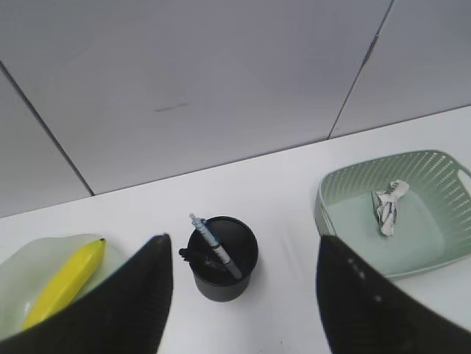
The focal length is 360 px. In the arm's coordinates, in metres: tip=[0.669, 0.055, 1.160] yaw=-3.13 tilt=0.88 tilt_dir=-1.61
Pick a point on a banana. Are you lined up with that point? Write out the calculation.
Banana: pixel (64, 285)
Spot straight below the gripper: (221, 344)
Offset right in the image ≈ -0.192 m
Offset up in the image ≈ 0.060 m
Image right, in the arm's axes = (cos(yaw), sin(yaw)) = (cos(-3.13), sin(-3.13)) = (-1.000, -0.012)
Image up, in the arm's axes = (-sin(yaw), cos(yaw)) = (0.012, -1.000)
Move = offset right × image right + offset up × image up = -0.192 × (-1.000, -0.012) + 0.060 × (0.012, -1.000) = (0.193, -0.058) m
Goal = tip + move = (0.669, 0.055) + (0.193, -0.058) = (0.862, -0.003) m
Length of the move = √(0.193² + (-0.058)²) = 0.202 m
Lined up (within 0.02 m)? 0.202 ≥ 0.02, so no
